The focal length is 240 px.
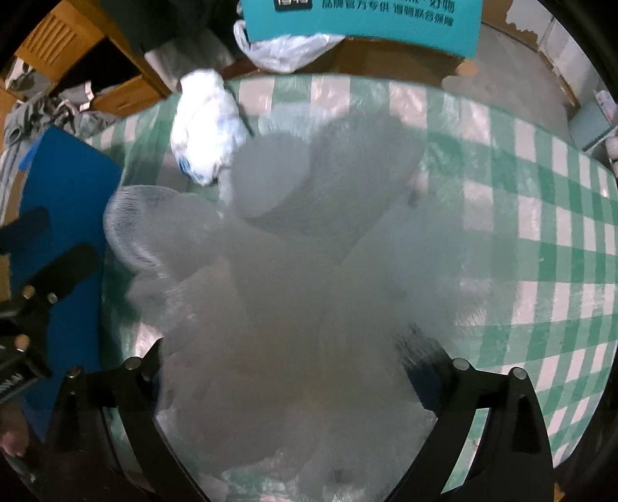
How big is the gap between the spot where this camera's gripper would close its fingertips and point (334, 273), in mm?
31

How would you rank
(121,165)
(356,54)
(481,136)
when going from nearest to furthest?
(481,136)
(121,165)
(356,54)

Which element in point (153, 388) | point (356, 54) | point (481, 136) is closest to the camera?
point (153, 388)

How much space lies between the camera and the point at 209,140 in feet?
0.42

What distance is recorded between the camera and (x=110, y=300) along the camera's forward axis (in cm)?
17.3

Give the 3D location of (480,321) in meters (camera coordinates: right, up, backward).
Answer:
(0.131, -0.052, -0.130)

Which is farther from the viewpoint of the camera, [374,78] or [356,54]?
[356,54]

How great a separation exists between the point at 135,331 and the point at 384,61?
47.5 centimetres

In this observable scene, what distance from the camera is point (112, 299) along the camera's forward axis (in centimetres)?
17.1

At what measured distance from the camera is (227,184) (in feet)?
0.51

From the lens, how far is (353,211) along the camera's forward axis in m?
0.14

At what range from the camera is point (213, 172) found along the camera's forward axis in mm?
138

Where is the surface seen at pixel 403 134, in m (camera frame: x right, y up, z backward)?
(0.074, 0.082, -0.144)

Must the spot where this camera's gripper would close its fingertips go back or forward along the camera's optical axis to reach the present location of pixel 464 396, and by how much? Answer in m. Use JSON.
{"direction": "back", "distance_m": 0.078}

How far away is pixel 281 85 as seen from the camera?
0.507 ft

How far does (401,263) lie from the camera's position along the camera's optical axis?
5.36 inches

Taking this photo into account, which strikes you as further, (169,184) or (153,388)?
(169,184)

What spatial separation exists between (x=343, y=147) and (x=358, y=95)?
0.05 m

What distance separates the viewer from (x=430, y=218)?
0.14m

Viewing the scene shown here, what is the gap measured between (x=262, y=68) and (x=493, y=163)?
1.122 feet

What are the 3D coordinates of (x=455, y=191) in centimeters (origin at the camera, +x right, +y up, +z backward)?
(11.2, 4.2, -14.1)

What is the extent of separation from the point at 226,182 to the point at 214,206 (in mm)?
19

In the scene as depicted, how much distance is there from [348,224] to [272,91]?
121mm

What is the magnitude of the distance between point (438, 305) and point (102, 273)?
0.30 meters

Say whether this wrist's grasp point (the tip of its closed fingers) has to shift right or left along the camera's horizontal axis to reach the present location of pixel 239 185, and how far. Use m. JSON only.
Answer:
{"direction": "left", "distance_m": 0.041}

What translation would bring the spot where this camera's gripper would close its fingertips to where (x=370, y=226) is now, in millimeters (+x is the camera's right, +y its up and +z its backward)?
(43, 51, -13)
